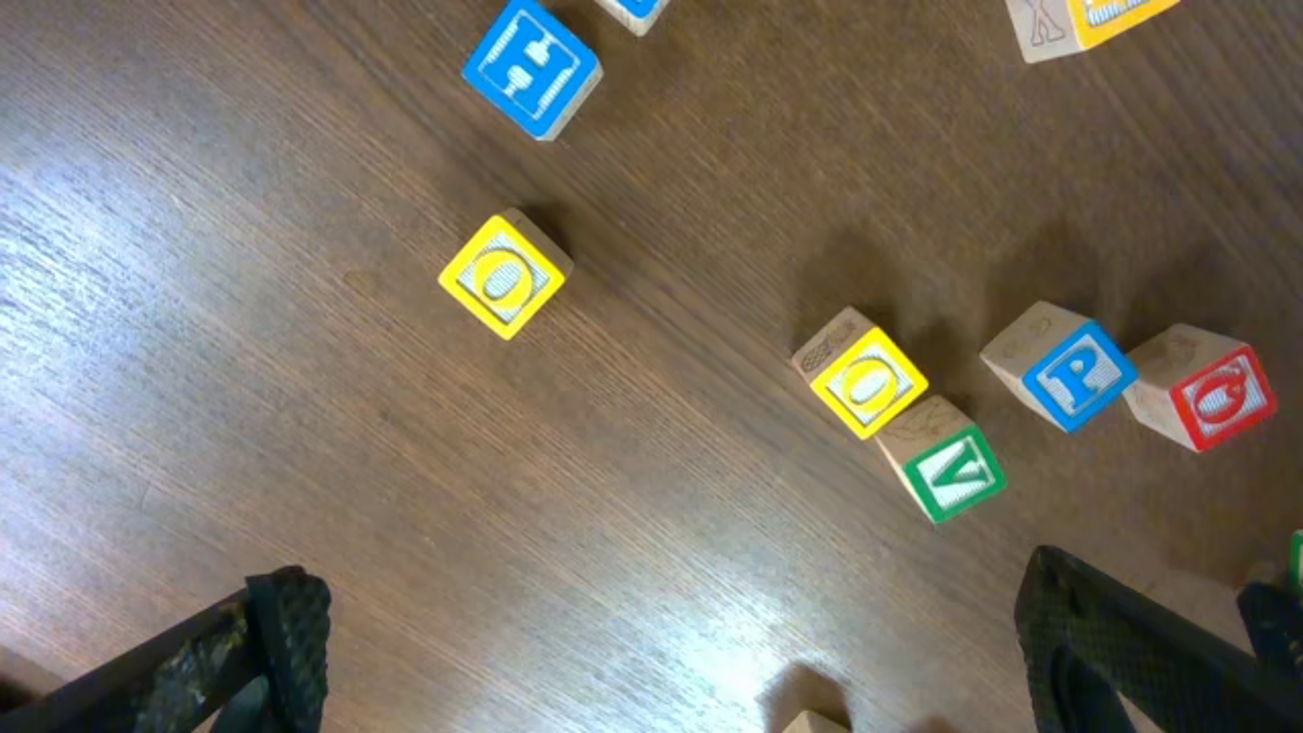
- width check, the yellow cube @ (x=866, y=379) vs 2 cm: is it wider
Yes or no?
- yes
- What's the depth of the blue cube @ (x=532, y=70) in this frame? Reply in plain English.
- That's 19.4 cm.
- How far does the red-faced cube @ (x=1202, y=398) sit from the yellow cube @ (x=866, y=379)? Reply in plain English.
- Looks like 11.8 cm.
